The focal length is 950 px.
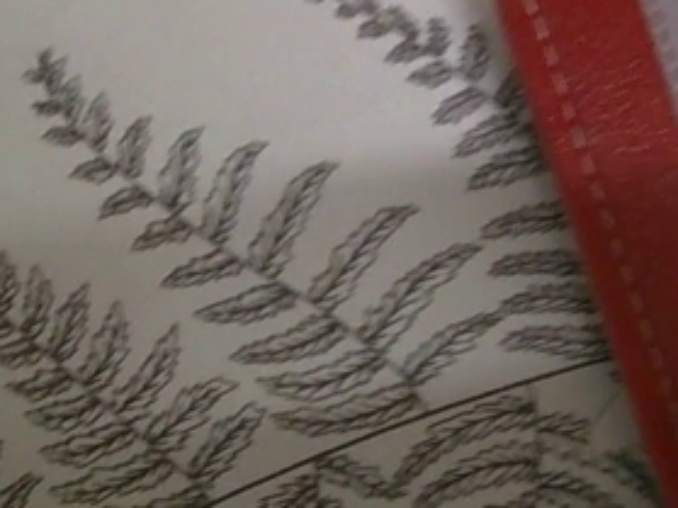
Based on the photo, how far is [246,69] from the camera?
0.336 ft

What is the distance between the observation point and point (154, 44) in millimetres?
103

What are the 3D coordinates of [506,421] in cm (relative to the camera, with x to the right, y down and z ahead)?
(1.8, 1.8, 10.4)

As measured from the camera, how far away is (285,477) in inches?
4.14

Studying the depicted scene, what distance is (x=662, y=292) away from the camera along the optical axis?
0.325 feet

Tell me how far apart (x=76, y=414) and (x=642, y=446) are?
6.1 centimetres

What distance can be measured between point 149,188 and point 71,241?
0.033 ft

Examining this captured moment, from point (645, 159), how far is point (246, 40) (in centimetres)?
4.5

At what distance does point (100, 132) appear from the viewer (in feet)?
0.34

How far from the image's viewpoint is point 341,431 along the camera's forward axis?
10.5cm

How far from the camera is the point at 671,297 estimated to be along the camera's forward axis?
3.90 inches

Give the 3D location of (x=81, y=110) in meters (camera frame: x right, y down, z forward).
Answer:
(-0.028, -0.016, 0.103)

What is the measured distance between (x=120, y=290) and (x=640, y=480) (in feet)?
0.20

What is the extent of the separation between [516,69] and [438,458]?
1.68 inches

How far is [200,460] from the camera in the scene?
10.5cm

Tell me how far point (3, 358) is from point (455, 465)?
0.163 feet

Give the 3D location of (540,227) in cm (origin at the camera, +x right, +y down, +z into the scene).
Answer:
(2.2, -0.3, 10.3)

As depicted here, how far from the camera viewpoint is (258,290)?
104 millimetres
